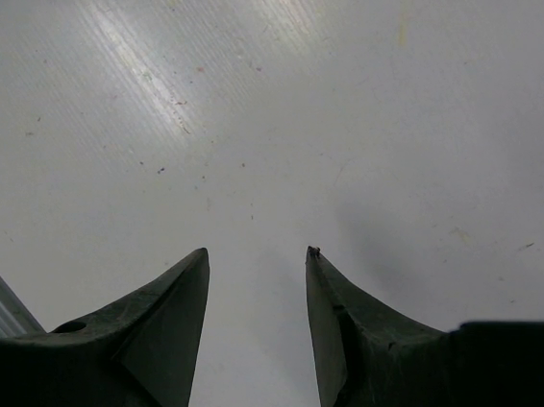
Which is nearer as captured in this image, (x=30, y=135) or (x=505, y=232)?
(x=505, y=232)

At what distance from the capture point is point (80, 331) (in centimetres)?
7.1

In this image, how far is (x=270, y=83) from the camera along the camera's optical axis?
0.860 ft

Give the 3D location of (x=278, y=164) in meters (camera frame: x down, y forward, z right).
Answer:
(-0.028, 0.274, 0.004)

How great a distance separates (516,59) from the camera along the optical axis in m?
0.242

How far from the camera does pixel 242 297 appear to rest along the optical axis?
0.300 m

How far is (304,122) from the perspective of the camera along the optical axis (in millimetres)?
265

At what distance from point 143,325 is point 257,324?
0.238 metres

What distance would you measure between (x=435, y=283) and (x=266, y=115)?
0.575 ft

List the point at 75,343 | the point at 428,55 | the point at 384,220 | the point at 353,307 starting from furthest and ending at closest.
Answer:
the point at 384,220 > the point at 428,55 > the point at 353,307 > the point at 75,343

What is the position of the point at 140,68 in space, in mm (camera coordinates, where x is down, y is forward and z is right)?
(-96, 270, -94)

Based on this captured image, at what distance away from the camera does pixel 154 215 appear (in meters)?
0.293

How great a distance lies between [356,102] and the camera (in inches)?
10.17

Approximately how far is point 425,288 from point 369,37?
183 mm

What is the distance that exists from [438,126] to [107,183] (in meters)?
0.246

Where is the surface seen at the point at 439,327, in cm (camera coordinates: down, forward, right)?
(9.5, 28.7, 12.9)

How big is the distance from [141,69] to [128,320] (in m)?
0.234

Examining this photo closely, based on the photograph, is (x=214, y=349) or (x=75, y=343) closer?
(x=75, y=343)

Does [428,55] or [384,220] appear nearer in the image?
[428,55]

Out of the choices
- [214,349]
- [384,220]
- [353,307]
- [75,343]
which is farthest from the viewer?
[214,349]

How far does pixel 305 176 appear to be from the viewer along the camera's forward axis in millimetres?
273

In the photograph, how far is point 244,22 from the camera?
0.255 metres

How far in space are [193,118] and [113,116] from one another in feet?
0.201
